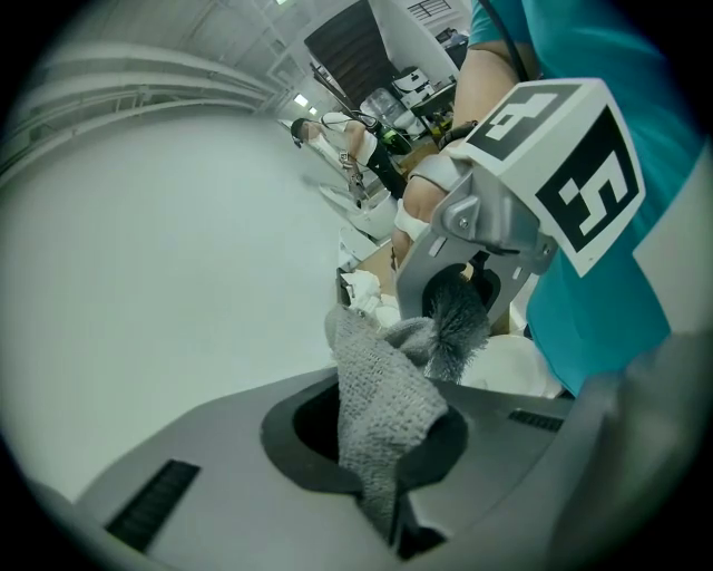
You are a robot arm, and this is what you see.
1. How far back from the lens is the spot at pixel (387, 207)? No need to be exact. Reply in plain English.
The spot at pixel (387, 207) sits about 186 centimeters away.
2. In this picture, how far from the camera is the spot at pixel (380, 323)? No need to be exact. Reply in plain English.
Approximately 73 centimeters.
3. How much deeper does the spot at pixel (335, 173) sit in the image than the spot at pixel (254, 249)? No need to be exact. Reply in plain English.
Roughly 218 centimeters farther from the camera.
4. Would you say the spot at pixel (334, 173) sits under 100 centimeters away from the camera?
no
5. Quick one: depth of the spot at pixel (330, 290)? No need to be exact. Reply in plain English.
Roughly 106 centimeters from the viewpoint.
